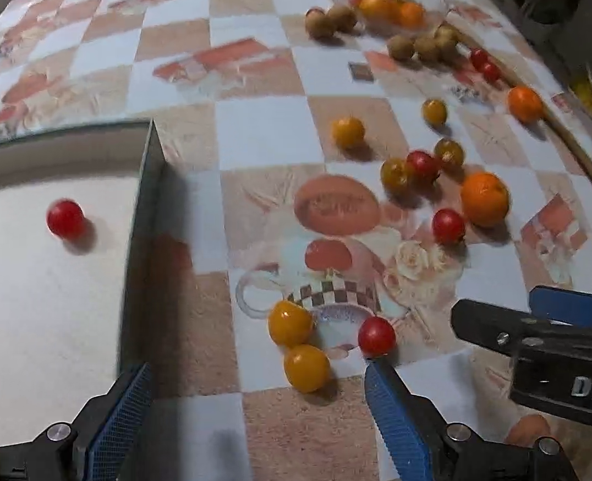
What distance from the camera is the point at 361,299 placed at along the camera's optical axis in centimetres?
18.0

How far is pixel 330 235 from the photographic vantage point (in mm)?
192

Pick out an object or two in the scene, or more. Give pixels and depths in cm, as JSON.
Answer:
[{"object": "red tomato", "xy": [65, 218], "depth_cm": 15.4}, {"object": "shallow box", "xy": [141, 205], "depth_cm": 15.4}]

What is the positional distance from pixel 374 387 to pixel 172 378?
3.96 inches

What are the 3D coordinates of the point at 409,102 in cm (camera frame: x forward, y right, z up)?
(25.0, 9.3, 11.2)

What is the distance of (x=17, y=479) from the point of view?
4.4 cm

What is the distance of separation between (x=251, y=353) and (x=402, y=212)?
12.3 cm

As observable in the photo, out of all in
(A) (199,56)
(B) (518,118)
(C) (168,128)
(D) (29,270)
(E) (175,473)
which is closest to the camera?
(E) (175,473)

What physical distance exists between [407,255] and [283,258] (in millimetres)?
74

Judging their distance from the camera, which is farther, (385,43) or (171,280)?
(385,43)

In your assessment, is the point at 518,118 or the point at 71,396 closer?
the point at 71,396

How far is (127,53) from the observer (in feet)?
0.790

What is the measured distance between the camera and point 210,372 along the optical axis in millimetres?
154

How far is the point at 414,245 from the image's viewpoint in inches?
7.77

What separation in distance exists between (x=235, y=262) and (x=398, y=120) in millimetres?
162

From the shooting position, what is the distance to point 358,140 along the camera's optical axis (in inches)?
8.23

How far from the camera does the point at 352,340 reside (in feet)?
0.559

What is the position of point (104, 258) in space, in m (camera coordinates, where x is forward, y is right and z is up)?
(0.166, -0.105, -0.008)
